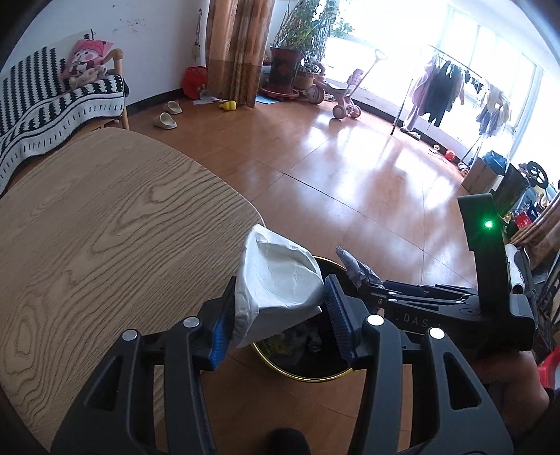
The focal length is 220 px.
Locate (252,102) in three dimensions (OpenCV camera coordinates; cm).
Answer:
(-25.0, -108.7, 164.7)

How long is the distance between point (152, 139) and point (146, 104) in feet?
6.109

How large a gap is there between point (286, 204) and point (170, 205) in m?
0.715

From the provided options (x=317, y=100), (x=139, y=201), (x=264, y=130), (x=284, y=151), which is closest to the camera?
(x=139, y=201)

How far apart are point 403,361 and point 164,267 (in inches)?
6.91

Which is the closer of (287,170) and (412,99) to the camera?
(287,170)

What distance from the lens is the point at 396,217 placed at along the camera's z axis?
3.287 ft

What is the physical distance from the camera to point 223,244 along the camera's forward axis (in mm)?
187

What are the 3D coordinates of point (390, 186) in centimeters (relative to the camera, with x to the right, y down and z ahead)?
(68.9, -25.5, 120.8)

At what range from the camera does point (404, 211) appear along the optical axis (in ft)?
3.455

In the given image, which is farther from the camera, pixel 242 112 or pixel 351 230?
pixel 242 112

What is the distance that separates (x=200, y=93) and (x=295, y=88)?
109.2 centimetres

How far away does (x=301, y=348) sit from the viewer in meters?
0.478

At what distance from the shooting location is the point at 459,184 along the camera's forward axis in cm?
167.2

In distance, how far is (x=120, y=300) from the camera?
0.424 ft

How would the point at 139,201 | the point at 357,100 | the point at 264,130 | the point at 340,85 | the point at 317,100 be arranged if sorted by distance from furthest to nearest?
the point at 357,100, the point at 317,100, the point at 340,85, the point at 264,130, the point at 139,201

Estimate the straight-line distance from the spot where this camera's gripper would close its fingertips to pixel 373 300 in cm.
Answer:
10.9

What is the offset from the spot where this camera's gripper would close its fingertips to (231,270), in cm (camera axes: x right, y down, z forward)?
(-4.1, 0.1, 4.1)

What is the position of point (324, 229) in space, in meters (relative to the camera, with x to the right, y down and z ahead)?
(0.175, 0.009, 0.847)

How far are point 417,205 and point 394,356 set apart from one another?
135.4cm

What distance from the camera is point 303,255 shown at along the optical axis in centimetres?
12.7

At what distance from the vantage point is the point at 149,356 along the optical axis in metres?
0.059

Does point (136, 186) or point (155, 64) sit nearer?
point (136, 186)

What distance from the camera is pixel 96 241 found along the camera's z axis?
156 millimetres

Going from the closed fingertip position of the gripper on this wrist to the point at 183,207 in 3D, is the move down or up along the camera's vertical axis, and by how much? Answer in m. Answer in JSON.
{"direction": "up", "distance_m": 0.055}

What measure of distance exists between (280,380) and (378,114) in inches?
124.06

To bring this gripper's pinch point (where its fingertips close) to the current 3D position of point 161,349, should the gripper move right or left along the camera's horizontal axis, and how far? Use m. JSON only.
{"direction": "left", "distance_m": 0.045}
